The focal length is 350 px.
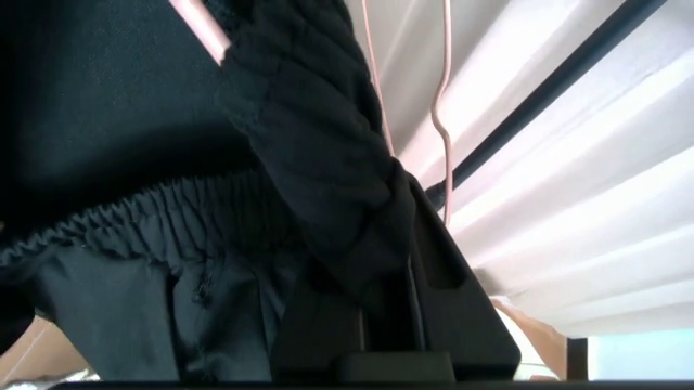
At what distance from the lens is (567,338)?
1399 millimetres

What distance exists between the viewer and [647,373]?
110.8cm

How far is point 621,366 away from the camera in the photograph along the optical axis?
119.1cm

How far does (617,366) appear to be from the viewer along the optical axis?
1.204 meters
